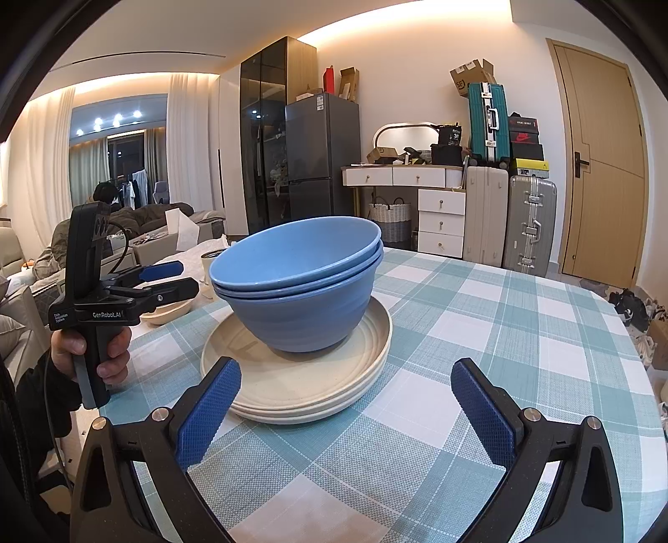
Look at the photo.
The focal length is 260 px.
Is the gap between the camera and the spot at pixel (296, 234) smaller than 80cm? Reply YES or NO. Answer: YES
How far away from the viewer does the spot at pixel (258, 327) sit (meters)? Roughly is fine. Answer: 0.22m
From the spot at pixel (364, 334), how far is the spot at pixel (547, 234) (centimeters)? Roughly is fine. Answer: 187cm
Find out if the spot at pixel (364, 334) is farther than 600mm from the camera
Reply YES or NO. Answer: NO
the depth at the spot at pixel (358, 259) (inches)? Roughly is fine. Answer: 8in
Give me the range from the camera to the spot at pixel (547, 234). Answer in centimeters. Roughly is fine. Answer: 140cm
